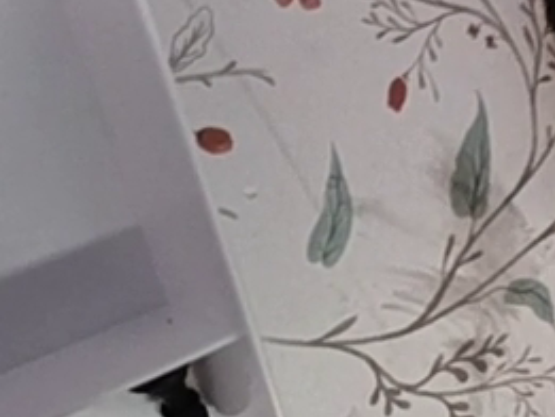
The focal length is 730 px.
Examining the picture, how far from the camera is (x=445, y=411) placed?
0.607 ft

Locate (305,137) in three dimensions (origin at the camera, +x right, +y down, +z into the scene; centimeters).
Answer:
(0.6, -1.6, 16.1)

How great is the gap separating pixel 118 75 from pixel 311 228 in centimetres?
5.9

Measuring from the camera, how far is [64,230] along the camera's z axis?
0.135 meters

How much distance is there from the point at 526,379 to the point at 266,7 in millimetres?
126

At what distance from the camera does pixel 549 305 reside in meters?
0.202

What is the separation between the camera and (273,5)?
15.7 centimetres

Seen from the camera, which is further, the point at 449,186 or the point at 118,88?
the point at 449,186

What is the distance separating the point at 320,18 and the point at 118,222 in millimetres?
66

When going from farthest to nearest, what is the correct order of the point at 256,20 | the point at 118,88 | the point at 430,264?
the point at 430,264 → the point at 256,20 → the point at 118,88

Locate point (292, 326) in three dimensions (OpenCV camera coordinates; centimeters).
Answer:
(0.4, 2.6, 16.1)

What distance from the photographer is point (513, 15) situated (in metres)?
0.192

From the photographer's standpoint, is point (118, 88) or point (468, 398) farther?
point (468, 398)

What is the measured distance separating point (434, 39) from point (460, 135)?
0.98 inches

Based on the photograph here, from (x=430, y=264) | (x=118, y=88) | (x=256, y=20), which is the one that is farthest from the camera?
(x=430, y=264)

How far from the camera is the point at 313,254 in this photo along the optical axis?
16.3cm

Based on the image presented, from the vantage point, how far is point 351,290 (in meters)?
0.169

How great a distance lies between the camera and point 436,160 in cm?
17.9

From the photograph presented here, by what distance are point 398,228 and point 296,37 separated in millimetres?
51

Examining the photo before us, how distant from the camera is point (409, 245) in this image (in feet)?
0.578

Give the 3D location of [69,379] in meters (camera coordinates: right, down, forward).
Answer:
(-0.039, 0.032, 0.130)

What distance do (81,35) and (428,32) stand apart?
0.089 m

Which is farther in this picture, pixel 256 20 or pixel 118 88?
pixel 256 20
